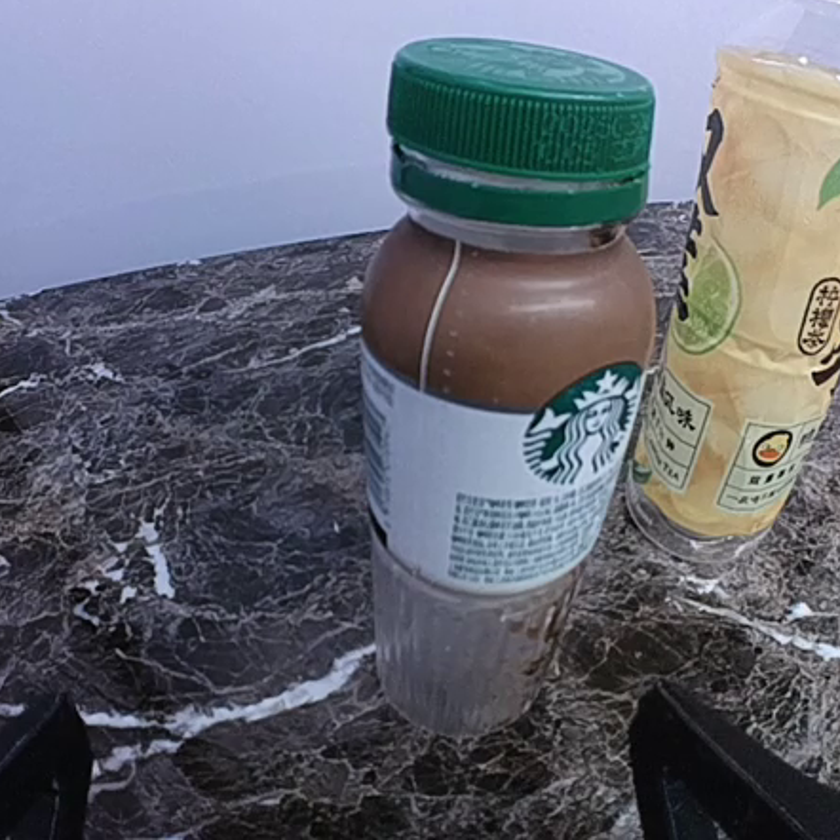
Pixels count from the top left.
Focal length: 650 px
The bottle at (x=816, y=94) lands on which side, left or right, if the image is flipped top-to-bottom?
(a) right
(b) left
a
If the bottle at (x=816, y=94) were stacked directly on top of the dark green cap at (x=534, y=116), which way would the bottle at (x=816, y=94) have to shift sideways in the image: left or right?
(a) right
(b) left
b
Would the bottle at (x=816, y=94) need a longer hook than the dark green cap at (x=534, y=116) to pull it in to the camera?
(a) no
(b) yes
b
